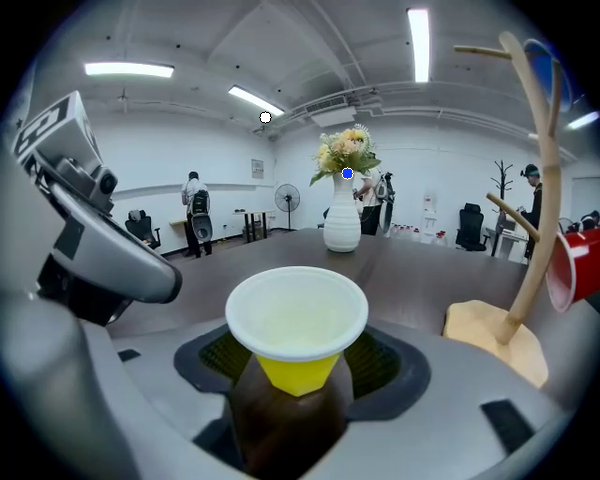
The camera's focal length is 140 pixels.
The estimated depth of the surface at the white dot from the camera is 2.68 meters.
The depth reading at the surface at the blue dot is 0.30 meters.
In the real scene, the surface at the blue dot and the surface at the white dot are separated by 3.89 meters, point to point.
